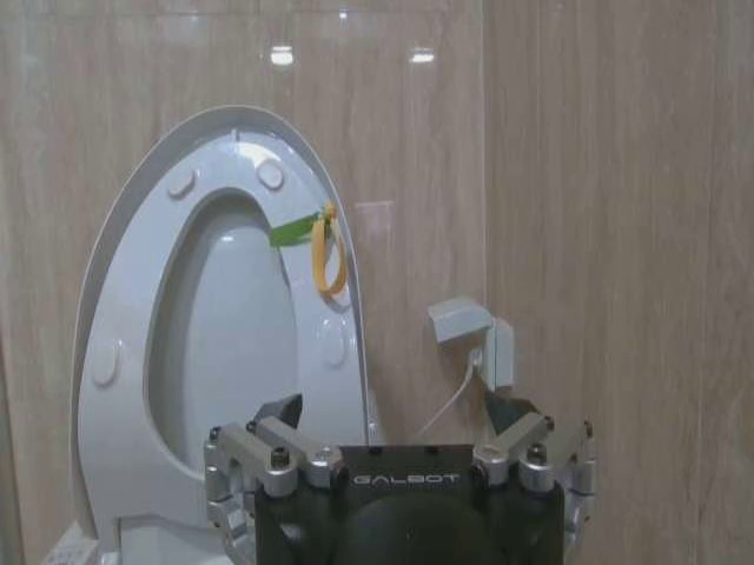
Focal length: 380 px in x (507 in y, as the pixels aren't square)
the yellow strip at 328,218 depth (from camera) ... 519 mm.
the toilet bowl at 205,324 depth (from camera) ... 565 mm.
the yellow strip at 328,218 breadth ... 45 mm.
